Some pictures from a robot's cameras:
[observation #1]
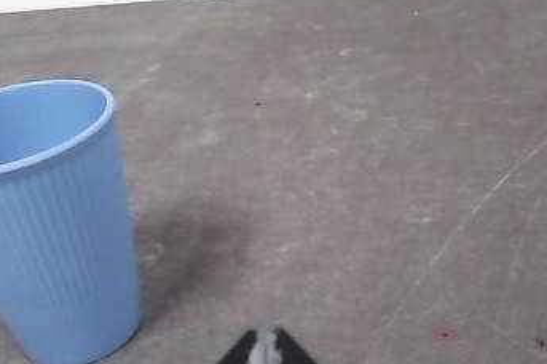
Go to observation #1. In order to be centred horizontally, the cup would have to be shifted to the right.
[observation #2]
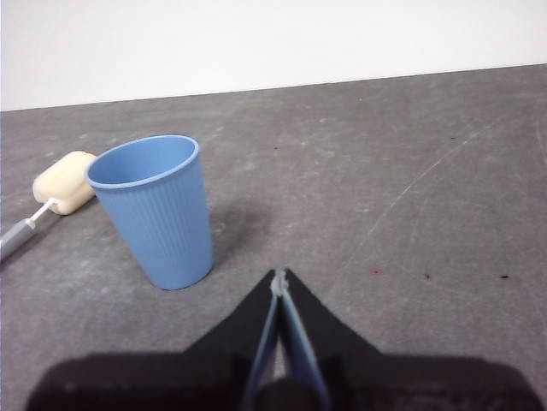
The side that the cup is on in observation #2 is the left.
